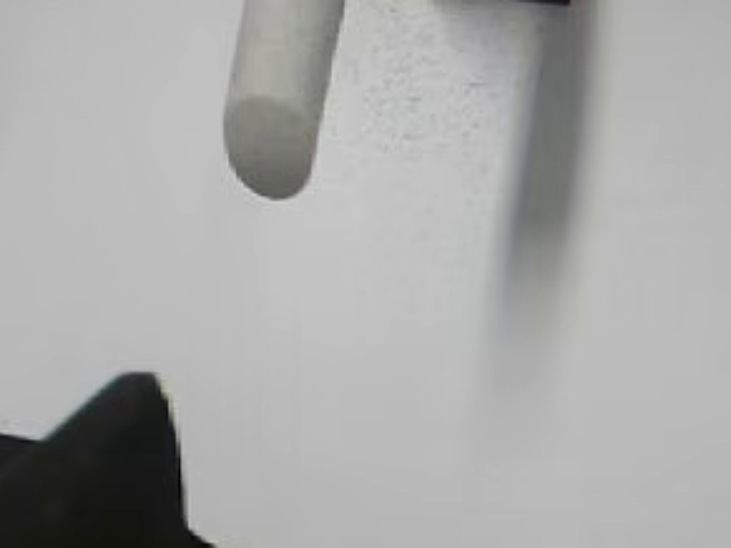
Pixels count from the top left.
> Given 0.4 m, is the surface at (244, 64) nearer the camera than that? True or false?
True
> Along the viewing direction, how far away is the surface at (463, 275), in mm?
About 381 mm.
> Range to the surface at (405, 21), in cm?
39.0 cm.
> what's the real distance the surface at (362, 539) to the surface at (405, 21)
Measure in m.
Looks like 0.162 m.
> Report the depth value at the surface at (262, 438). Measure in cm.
Maybe 39.5 cm.
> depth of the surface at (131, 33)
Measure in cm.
About 41.2 cm from the camera.
